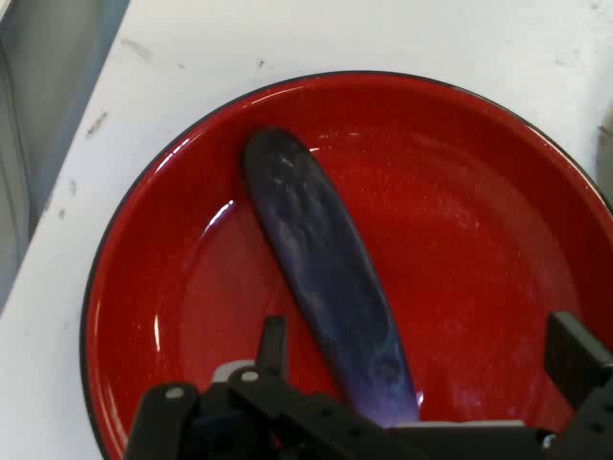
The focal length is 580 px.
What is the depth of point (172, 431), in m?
0.107
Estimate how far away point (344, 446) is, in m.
0.099
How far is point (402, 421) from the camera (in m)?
0.242
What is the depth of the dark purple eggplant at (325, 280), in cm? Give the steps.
Real size ≈ 3.8 cm
Opposite edges: (294, 296), (370, 259)
Size in pixels = √((370 - 294)² + (296 - 259)²) = 85 px
Distance = focal length · real size / size in pixels = 580 · 3.8 / 85 = 25.9 cm
